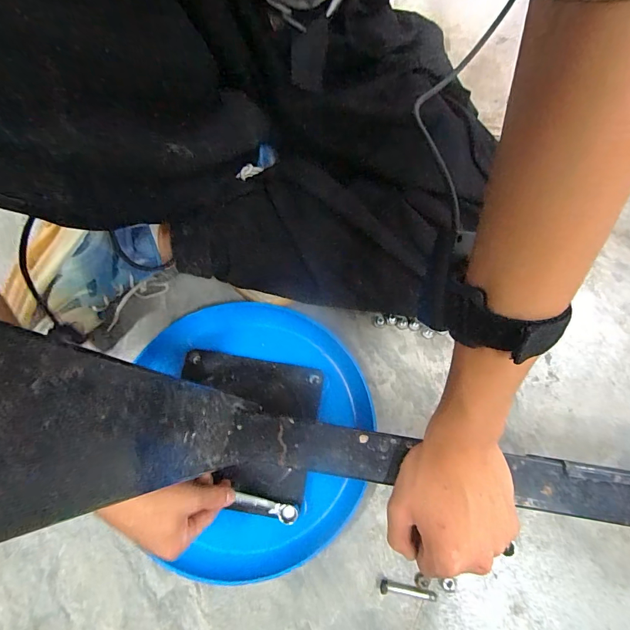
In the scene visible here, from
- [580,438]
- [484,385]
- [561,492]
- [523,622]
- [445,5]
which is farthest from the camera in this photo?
[445,5]

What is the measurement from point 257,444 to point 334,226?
223 millimetres

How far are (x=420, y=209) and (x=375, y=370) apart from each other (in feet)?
0.625

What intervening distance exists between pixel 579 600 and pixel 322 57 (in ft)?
1.969

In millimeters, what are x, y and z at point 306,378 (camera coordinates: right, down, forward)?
(-8, 75, 427)

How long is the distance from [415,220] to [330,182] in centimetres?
9.2

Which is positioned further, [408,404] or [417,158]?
[408,404]

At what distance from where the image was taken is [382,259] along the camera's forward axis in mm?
381

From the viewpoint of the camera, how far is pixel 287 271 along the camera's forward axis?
0.401 metres

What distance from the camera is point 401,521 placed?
0.852ft

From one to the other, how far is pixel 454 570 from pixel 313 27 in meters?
0.445

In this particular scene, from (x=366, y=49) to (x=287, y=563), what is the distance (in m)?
0.508

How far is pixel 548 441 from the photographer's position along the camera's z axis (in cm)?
40.8

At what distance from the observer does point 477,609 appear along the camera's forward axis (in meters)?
0.363

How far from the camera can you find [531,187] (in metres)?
0.162

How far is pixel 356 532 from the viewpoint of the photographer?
1.291ft

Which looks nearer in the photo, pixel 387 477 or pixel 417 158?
pixel 387 477

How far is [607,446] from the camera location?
15.76 inches

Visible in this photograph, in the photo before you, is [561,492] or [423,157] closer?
[561,492]

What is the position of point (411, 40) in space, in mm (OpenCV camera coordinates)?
(99, -275, 391)

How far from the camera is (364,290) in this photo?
38.7 centimetres

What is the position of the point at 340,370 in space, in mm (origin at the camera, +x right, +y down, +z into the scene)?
(32, 66, 434)

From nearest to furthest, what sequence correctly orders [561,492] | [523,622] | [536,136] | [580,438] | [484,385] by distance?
[536,136] < [484,385] < [561,492] < [523,622] < [580,438]
